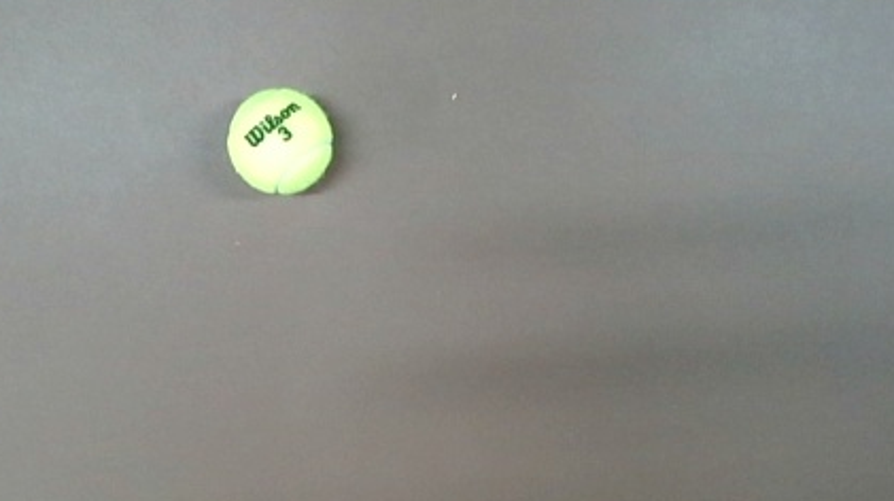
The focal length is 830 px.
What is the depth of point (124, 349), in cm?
61.5
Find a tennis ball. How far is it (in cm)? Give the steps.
Pixel: (279, 130)
Opposite edges: (280, 90), (280, 194)
Span in pixels = 194 - 90 = 104 px
Real span ~ 6.6 cm
Depth = focal length * real span / span in pixels = 830 * 6.6 / 104 = 52.7 cm
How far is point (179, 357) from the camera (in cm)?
61.6
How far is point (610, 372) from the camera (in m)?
0.615
